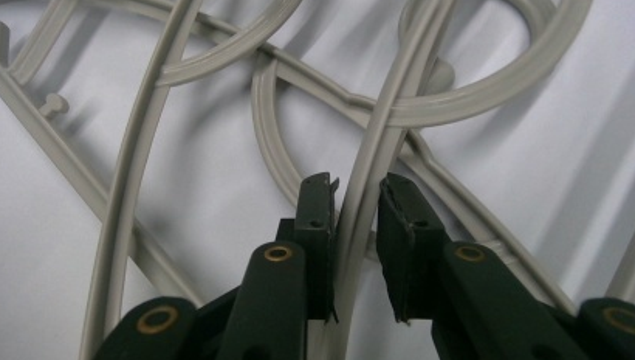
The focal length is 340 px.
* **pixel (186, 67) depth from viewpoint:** 13 centimeters
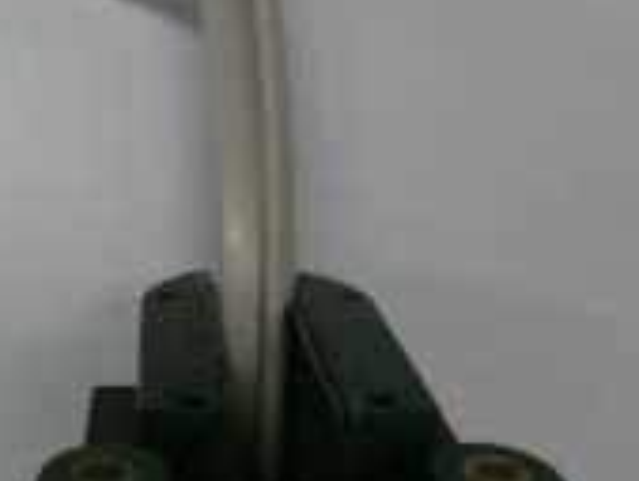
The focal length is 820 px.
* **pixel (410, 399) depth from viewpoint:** 7 centimeters
